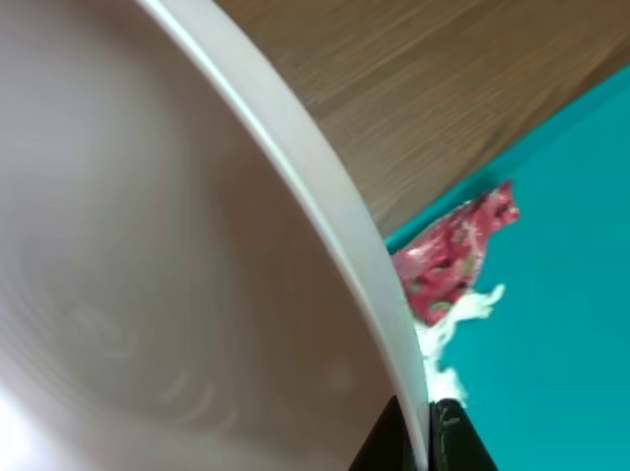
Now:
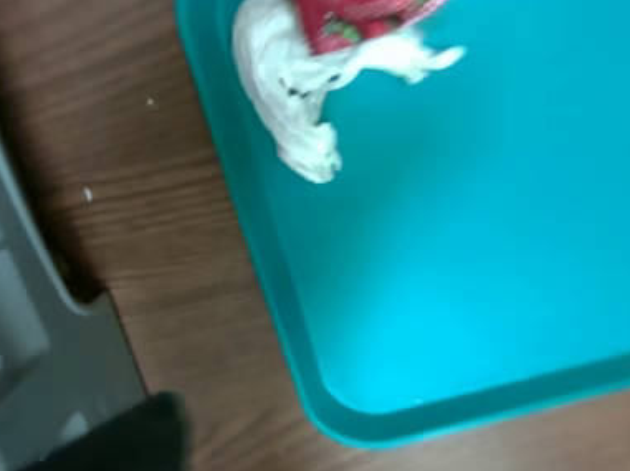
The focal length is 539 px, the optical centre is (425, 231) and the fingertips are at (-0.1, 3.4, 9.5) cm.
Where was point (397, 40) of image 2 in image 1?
[467, 296]
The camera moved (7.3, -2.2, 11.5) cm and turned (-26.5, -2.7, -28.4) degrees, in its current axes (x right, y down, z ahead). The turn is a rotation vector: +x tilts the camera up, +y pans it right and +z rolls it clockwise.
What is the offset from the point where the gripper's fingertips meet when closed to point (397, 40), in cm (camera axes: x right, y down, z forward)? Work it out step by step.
Same point in image 1: (467, 296)
Lens distortion: small
Without the rotation = (467, 296) rotated by (26.5, 2.7, 28.4) degrees = (520, 69)
Disparity in x = 520 − 397 = 123 px
Pixels from centre = 520 − 425 = 95 px
Depth = (focal length × move right − pixels from centre × move ahead) ÷ disparity = (539 × 7.3 − 95 × 11.5) ÷ 123 = (3934.7 − 1092.5) ÷ 123 = 2842.2 ÷ 123 = 23.1 cm
Right of the camera = (x − centre x) × depth ÷ focal length = (397 − 425) × 23.1 ÷ 539 = -1.2 cm
Down from the camera = (y − centre y) × depth ÷ focal length = (40 − 231) × 23.1 ÷ 539 = -8.2 cm
Offset = (right, down, depth) − fingertips = (-1.2, -8.2, 23.1) − (-0.1, 3.4, 9.5) = (-1.1, -11.6, 13.6) cm
Would the fingertips close on that exact spot? no
